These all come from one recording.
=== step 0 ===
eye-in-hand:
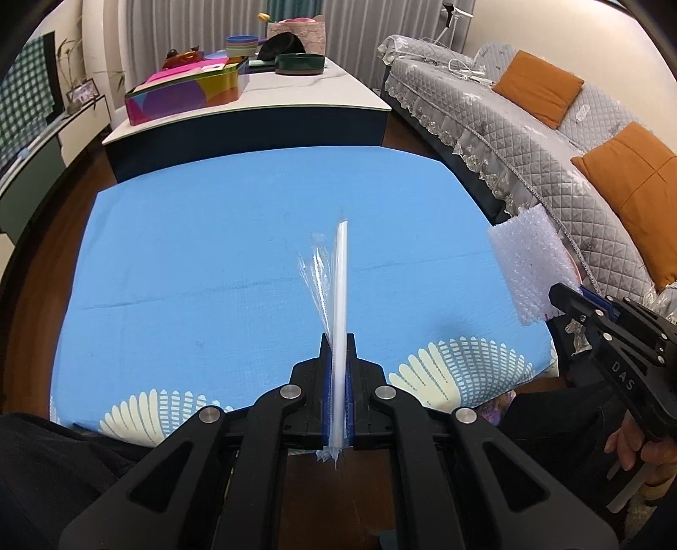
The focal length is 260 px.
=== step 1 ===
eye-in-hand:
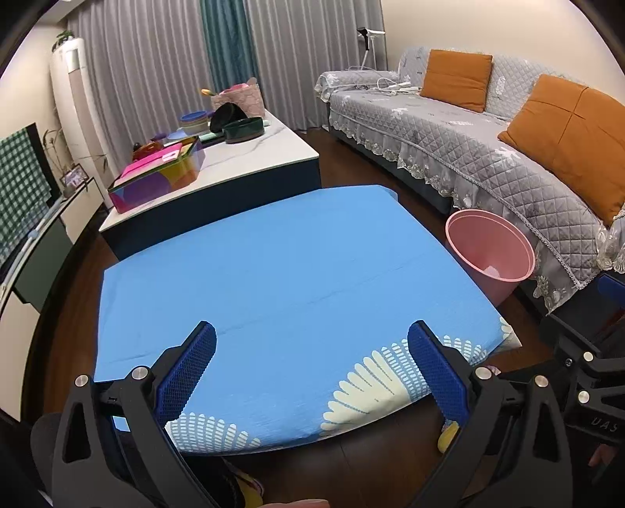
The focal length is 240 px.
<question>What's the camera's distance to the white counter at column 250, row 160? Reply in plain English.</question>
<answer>I'd estimate 55.0 centimeters.</answer>
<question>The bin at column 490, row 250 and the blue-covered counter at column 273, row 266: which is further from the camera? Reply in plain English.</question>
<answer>The bin lies farther out.</answer>
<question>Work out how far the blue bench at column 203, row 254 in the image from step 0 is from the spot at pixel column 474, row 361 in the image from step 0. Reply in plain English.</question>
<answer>Close to 34.8 centimeters.</answer>
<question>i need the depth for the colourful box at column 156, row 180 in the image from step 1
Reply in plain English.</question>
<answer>About 45.2 centimeters from the camera.</answer>
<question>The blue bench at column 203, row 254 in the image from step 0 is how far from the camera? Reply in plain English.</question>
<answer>It's 29.8 centimeters away.</answer>
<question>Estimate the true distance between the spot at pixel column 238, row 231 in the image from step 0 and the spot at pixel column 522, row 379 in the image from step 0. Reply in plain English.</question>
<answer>approx 41.8 centimeters</answer>
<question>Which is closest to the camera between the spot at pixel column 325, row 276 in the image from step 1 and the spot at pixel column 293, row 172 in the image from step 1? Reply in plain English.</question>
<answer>Going with the spot at pixel column 325, row 276 in the image from step 1.</answer>
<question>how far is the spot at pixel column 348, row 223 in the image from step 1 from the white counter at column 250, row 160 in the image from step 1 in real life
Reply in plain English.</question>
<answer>About 29.3 centimeters.</answer>
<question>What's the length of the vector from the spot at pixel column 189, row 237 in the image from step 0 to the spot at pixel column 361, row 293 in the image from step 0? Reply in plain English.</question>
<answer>24.1 centimeters</answer>
